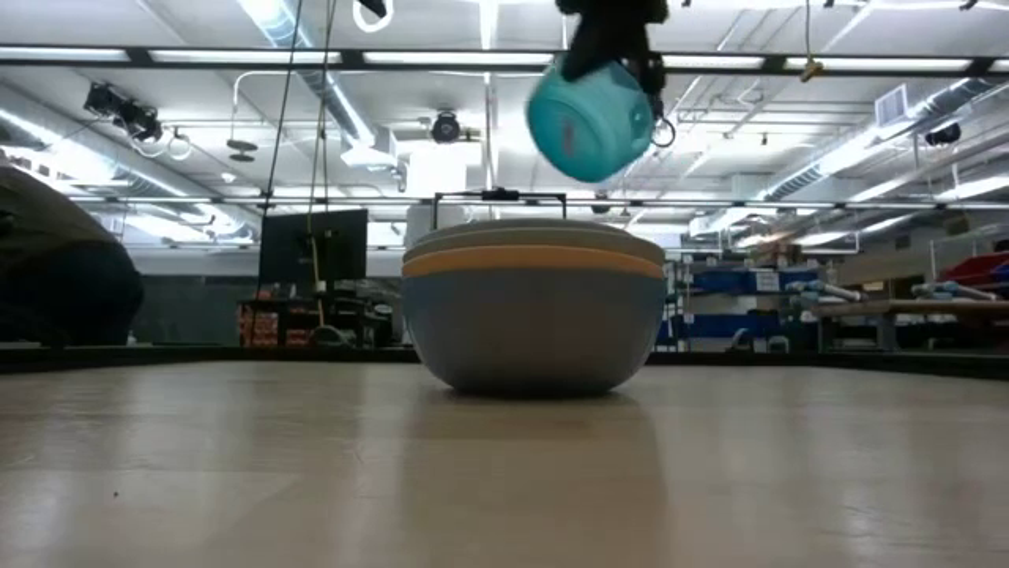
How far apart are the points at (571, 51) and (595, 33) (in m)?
0.022
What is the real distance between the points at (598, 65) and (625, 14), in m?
0.041
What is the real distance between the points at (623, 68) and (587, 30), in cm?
11.1
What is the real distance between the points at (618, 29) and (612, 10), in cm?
2.0
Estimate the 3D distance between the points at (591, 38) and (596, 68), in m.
0.024
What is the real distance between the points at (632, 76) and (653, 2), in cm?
7.8
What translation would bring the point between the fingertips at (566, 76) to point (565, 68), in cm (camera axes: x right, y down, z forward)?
-0.2, -0.5, -0.2
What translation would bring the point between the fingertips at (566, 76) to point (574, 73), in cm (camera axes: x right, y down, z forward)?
0.6, 0.0, -0.6
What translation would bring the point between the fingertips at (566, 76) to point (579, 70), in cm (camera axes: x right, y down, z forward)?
1.0, -0.3, -0.5
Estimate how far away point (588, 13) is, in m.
0.419
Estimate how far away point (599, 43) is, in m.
0.408
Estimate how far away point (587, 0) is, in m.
0.419
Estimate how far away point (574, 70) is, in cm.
41.5
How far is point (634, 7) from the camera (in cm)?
39.9
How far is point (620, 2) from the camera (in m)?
0.402
